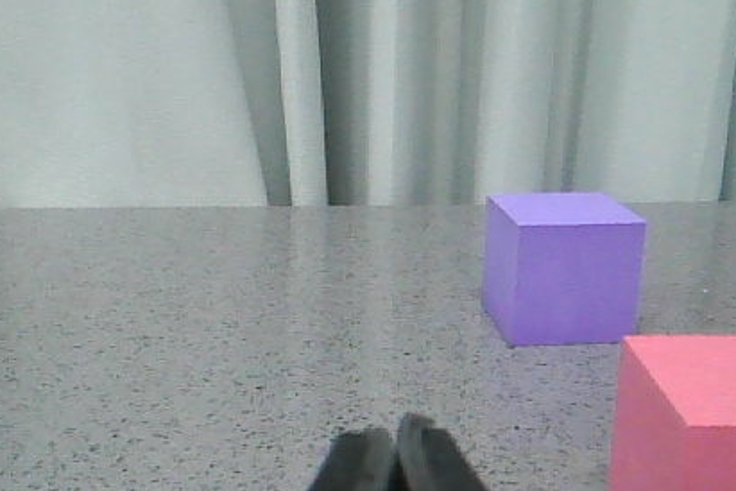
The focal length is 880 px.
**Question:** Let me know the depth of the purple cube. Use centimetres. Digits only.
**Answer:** 39.9

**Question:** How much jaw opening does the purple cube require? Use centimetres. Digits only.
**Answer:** 7.7

